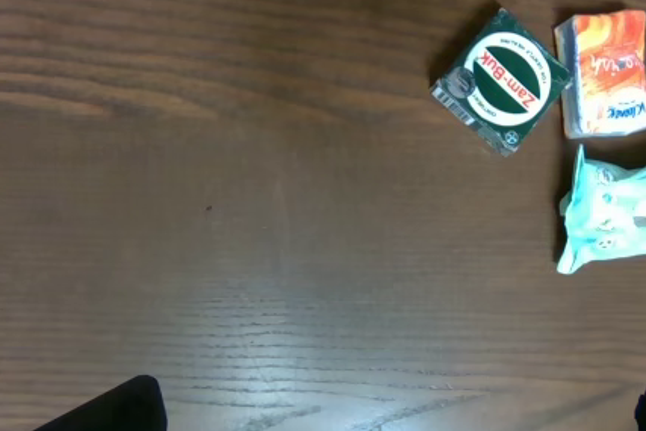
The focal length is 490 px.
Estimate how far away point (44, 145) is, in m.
0.282
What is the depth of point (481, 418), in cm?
33.3
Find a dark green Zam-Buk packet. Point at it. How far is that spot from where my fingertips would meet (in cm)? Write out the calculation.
Where the fingertips would meet: pixel (392, 406), depth: about 9.5 cm
Dark green Zam-Buk packet: pixel (506, 80), depth: about 29.7 cm
Ahead = object depth - fingertip depth = 29.7 - 9.5 = 20.2 cm
Right of the fingertips: about 6.7 cm
Down from the fingertips: about -12.5 cm
Total distance = sqrt(ahead^2 + right^2 + down^2) = sqrt(20.2^2 + 6.7^2 + (-12.5)^2) = 24.7 cm
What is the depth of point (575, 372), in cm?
34.2
